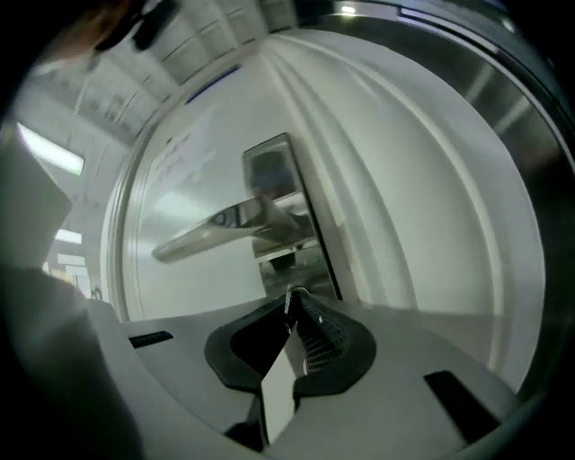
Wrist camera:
Prompt: What is the distance between the camera and the lever located at 216,228? Use centimeters. Just the number.
Response: 8.7

Prompt: What's the depth of the dark keyhole located at 280,261 in this frame? Use centimeters. Just the number.
Response: 12.8

Prompt: Range to point 272,164? Use centimeters. Just the number.
Response: 15.8

Prompt: How far back from the lens is point 212,207? Use centimeters. Just the number.
Response: 18.8

Prompt: Need to know if point 295,285 is further from the camera than point 194,221.
Response: No

